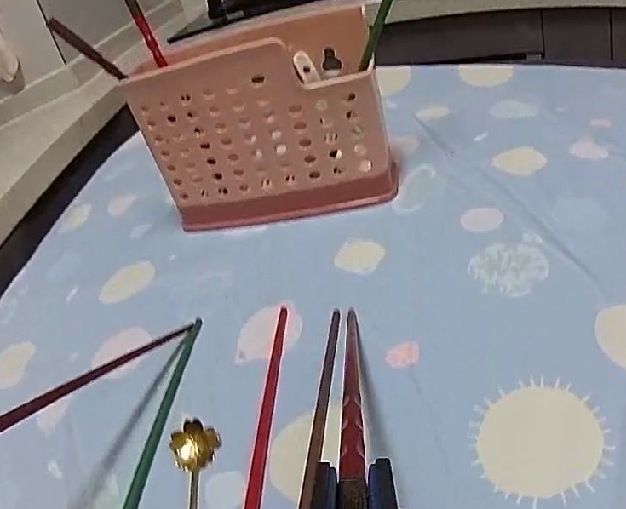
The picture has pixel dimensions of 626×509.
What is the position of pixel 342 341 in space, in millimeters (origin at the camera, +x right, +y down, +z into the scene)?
(17, 50, 302)

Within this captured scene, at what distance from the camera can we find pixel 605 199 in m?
0.343

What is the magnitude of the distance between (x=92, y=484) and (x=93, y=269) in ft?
0.769

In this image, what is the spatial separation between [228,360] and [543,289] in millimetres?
196

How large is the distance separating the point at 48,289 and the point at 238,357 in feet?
0.821

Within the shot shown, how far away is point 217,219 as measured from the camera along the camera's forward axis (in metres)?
0.441

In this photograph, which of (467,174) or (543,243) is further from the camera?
(467,174)

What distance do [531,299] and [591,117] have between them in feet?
0.863

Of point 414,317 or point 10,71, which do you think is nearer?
point 414,317

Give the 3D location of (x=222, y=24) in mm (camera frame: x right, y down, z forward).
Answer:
(-172, -438, 918)

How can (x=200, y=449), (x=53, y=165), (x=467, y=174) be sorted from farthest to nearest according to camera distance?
(x=53, y=165)
(x=467, y=174)
(x=200, y=449)

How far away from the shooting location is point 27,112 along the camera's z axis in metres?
0.935

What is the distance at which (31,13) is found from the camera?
81.6 cm

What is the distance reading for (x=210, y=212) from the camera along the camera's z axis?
1.439 ft

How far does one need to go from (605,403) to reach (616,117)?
334 mm

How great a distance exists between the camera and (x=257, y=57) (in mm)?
343

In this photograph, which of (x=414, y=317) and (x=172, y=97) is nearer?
(x=414, y=317)

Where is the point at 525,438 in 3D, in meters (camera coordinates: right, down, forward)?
(0.100, 0.084, 0.222)

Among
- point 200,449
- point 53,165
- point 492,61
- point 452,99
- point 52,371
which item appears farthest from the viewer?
point 492,61

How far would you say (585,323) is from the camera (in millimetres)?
264

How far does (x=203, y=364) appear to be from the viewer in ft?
1.049

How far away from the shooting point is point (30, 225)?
59.5cm

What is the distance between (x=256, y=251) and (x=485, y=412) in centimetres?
21.7
